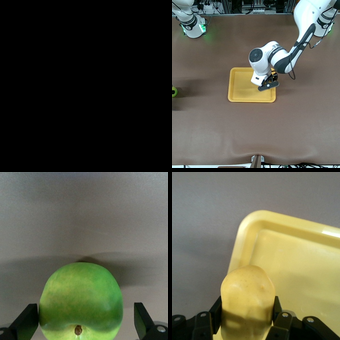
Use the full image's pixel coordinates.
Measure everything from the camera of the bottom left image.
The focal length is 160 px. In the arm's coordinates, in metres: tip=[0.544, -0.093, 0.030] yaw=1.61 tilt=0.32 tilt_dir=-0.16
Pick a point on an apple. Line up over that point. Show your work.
Apple: at (81, 303)
Where the gripper would land: (86, 306)
Offset right in the picture ≈ 0.001 m
Offset up in the picture ≈ 0.030 m
Picture right, in the arm's axes = (cos(yaw), sin(yaw)) = (cos(1.61), sin(1.61)) = (-0.039, 0.999)
Picture up, in the arm's axes = (-sin(yaw), cos(yaw)) = (-0.999, -0.039)
Move = offset right × picture right + offset up × picture up = 0.001 × (-0.039, 0.999) + 0.030 × (-0.999, -0.039) = (-0.030, 0.000) m
New position = tip + move = (0.544, -0.093) + (-0.030, 0.000) = (0.514, -0.093) m
Distance to move = √((-0.030)² + 0.000²) = 0.030 m
Lined up before the move (within 0.02 m)? 0.030 ≥ 0.02, so no
